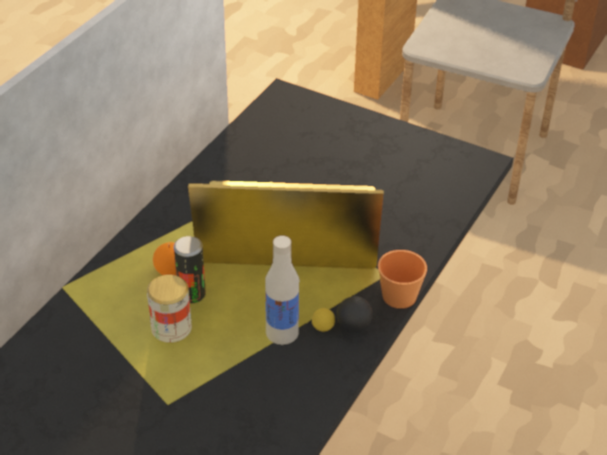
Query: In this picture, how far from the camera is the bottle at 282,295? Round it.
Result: about 1.9m
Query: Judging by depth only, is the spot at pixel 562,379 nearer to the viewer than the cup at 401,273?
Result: no
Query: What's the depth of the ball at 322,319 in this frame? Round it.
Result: about 2.0m
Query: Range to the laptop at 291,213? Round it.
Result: about 2.0m
